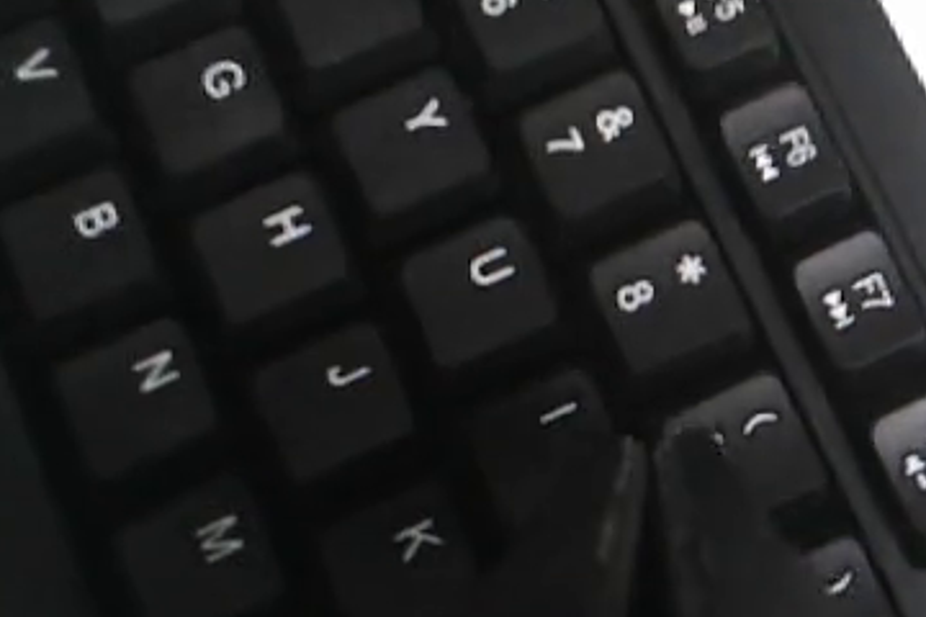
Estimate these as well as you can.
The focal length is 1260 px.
Operator: how far from the keyboard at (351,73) are the gripper tips right now
Robot: 68 millimeters
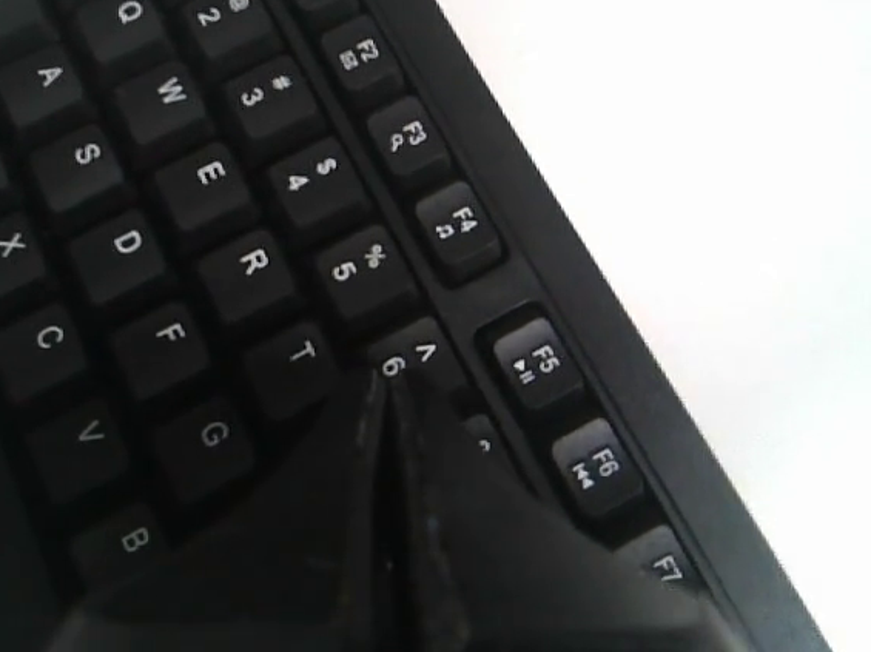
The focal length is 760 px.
Operator: how far from the keyboard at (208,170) are the gripper tips right now
Robot: 63 millimeters
